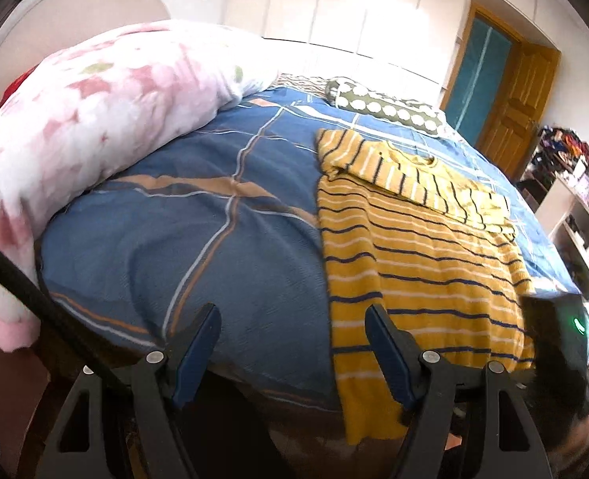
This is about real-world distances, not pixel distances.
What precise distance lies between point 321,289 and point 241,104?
540 millimetres

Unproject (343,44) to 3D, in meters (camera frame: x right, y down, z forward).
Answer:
(0.431, -1.713, 1.602)

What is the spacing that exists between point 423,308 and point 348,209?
140mm

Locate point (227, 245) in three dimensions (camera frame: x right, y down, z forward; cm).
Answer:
(-6.2, 0.5, 22.1)

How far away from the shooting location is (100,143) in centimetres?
19.2

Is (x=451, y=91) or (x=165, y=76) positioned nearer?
(x=165, y=76)

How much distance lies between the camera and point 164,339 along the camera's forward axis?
0.523 feet

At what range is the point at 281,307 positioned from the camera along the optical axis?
189mm

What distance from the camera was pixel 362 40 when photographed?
154.3 centimetres

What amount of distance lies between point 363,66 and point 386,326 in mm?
2350

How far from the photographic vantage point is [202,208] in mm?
256

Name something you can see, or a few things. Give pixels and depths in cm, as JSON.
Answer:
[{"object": "yellow striped sweater", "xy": [422, 254], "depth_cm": 25.7}, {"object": "pink blanket", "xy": [110, 111], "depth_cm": 19.1}, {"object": "spotted pillow", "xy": [386, 106], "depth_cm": 64.9}, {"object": "blue bedspread", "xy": [201, 230], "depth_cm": 22.9}]

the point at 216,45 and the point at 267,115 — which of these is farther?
the point at 267,115

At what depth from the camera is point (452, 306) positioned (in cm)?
20.6

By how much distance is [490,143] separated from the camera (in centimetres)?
223.8

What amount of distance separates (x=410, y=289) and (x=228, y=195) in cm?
22.6

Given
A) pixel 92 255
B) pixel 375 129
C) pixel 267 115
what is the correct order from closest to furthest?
pixel 92 255 < pixel 267 115 < pixel 375 129

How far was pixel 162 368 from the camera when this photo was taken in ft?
0.208
